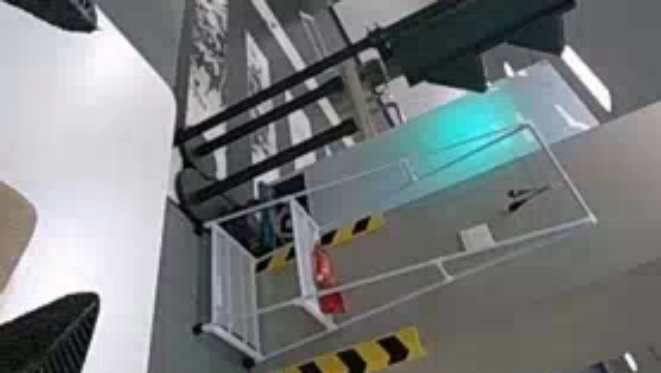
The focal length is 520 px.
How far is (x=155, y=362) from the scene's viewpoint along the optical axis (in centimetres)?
182.9

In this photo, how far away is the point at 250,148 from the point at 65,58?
2877 mm

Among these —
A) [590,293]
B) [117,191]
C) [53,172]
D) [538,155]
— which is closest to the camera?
[53,172]

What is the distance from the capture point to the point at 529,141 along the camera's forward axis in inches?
95.87

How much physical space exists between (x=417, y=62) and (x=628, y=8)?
7.854ft

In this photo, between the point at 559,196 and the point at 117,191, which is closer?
the point at 117,191

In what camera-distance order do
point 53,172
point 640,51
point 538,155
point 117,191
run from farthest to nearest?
point 640,51, point 538,155, point 117,191, point 53,172

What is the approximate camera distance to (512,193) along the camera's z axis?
1.97 meters

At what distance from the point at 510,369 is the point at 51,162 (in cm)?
235.0

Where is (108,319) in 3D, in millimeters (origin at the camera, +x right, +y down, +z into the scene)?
(-246, 147, 563)

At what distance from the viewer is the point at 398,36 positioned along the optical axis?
2162 millimetres

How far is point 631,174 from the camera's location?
6.984 ft

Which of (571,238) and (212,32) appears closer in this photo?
(571,238)

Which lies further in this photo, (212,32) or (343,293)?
(212,32)

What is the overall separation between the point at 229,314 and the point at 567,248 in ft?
4.66

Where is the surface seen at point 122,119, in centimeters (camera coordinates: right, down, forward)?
(-30.6, -9.8, 73.6)

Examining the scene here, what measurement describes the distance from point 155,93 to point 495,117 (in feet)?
6.96

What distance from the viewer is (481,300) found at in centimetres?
211.5

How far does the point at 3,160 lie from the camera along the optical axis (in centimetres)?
51.0

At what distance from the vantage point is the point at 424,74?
7.126ft

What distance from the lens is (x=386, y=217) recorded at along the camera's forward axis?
256.4cm

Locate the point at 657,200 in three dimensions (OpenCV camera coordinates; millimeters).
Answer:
(1244, 51, 2033)

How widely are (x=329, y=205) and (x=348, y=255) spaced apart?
316 mm
